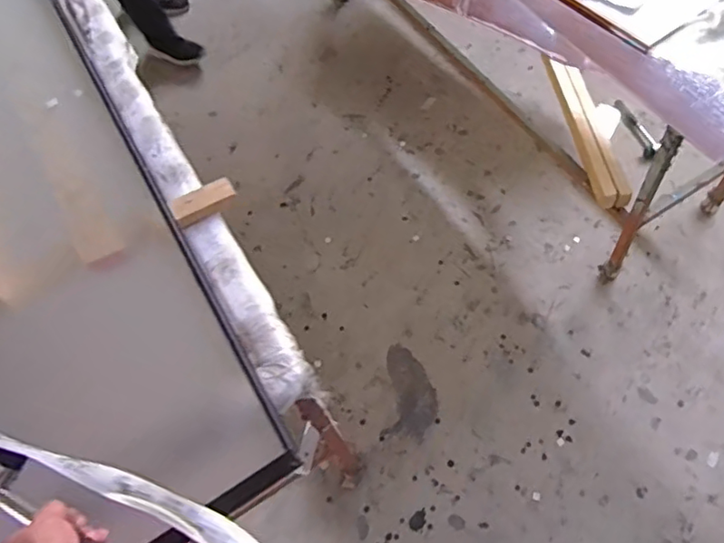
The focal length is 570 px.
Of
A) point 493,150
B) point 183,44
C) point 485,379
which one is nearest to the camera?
point 485,379

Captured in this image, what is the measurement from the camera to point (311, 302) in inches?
73.69

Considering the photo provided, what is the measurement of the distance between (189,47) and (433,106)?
1118mm

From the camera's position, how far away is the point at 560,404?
5.153 feet

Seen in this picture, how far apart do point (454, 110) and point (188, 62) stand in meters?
1.18

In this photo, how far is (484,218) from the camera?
1944mm

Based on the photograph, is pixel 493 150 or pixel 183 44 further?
pixel 183 44

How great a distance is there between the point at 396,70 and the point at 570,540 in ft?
6.18

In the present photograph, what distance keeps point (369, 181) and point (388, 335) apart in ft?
2.03

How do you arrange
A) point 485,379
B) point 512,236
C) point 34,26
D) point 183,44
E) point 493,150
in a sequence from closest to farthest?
1. point 34,26
2. point 485,379
3. point 512,236
4. point 493,150
5. point 183,44

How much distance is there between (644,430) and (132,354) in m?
1.31

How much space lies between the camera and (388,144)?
219.5 cm

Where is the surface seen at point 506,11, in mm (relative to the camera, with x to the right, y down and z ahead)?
(489, -876, 1818)

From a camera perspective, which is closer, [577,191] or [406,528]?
[406,528]

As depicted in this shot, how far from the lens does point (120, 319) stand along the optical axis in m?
1.00

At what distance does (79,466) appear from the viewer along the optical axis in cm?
54.6

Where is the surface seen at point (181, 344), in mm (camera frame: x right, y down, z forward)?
(-281, 116, 984)

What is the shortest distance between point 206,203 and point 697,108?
38.21 inches

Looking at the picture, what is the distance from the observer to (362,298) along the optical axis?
73.75 inches

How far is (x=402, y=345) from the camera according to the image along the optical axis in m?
1.76

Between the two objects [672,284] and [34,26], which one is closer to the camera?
[34,26]

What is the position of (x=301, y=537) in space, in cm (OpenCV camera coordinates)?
(-14.0, 67.4, 151.9)

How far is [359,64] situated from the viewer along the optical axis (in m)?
2.49
